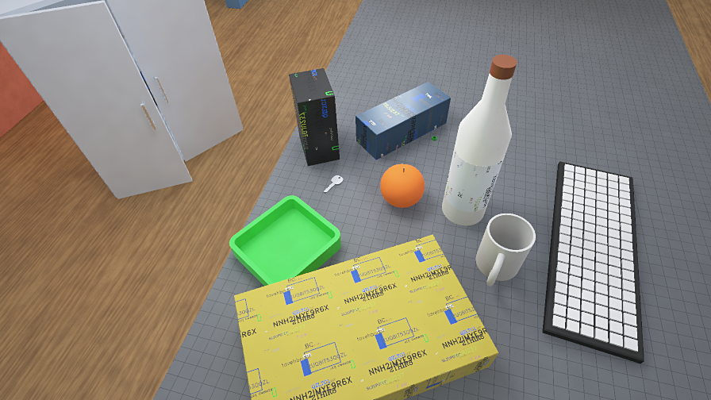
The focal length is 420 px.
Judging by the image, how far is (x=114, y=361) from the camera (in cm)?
127.6

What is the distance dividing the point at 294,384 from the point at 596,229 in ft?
1.791

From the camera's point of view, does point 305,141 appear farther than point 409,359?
Yes

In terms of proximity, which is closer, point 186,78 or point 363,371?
point 363,371

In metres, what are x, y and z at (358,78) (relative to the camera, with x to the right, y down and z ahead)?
(0.007, -0.298, 1.018)

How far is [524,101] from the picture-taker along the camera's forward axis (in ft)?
3.102

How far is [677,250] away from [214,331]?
2.477 ft

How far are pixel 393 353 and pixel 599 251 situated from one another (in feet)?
1.273

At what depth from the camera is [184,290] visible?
4.662 feet

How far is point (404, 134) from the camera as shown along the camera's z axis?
0.838 m

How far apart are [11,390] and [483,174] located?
148.0cm

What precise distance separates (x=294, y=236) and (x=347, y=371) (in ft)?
0.876

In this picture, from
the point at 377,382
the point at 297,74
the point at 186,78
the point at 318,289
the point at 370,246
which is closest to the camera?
the point at 377,382

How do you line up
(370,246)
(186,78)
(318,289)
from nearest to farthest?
(318,289) → (370,246) → (186,78)

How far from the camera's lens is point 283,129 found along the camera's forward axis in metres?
1.932

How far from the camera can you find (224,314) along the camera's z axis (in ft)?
2.095

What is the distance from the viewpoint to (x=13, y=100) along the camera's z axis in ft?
6.472

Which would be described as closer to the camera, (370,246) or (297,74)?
(370,246)

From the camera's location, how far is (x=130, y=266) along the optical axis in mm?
1488

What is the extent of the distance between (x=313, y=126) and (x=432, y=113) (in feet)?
0.825

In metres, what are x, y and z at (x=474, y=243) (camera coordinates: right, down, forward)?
(0.203, 0.074, 0.708)

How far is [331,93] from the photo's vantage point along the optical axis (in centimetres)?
72.6

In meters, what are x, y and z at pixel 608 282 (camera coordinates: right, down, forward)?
(0.389, 0.126, 0.641)
